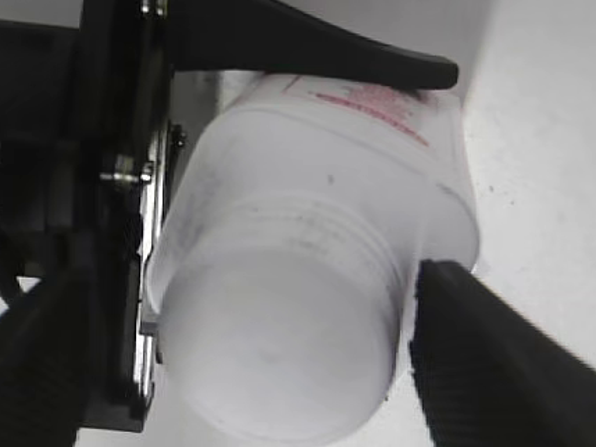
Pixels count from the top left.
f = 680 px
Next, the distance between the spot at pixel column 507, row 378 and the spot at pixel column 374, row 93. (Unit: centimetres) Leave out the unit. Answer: 7.9
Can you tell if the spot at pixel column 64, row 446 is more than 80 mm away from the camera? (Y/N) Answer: Y
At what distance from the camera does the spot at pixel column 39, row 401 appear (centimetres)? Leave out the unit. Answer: 9.6
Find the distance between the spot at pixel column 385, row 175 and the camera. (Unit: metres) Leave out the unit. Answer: 0.122
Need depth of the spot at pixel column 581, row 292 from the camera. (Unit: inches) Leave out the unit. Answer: 9.0
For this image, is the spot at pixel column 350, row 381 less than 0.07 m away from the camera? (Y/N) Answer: N
